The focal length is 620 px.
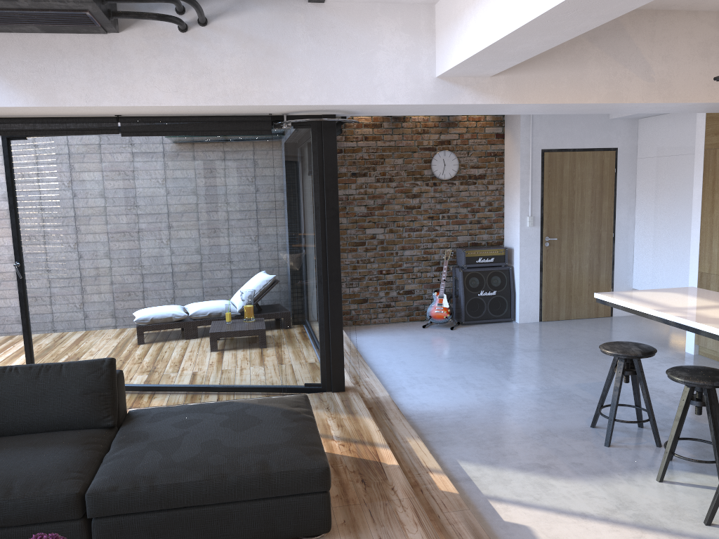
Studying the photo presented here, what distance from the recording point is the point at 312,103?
3.90 m

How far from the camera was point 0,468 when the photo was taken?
267cm

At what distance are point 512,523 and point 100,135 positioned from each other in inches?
153

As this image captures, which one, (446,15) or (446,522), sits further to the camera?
(446,15)

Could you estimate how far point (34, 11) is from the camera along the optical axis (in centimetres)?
315

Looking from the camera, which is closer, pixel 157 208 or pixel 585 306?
pixel 157 208

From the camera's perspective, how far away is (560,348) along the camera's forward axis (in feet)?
21.5

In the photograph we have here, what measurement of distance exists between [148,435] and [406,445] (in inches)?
64.9

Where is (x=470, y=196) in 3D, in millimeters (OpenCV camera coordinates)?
(1414, -1054, 7908)

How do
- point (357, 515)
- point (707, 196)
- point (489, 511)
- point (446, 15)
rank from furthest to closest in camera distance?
point (707, 196) > point (446, 15) > point (489, 511) > point (357, 515)

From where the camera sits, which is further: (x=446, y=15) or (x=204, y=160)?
(x=204, y=160)

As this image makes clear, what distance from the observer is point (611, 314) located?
7.98m

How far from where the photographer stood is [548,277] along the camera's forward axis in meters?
7.74

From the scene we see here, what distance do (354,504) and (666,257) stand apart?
5.75 meters

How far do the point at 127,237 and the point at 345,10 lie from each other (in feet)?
7.70

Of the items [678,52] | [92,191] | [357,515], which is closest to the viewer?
[357,515]

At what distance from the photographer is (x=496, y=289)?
7.77 metres

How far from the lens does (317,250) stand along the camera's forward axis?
4594 millimetres

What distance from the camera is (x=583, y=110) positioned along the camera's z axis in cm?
464

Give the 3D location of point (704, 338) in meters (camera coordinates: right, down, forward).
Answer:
(3.33, 0.57, 6.00)

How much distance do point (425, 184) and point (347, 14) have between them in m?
4.05

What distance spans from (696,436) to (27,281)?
5061 millimetres

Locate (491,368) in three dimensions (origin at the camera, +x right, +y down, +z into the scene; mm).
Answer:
(1250, 846, 5912)
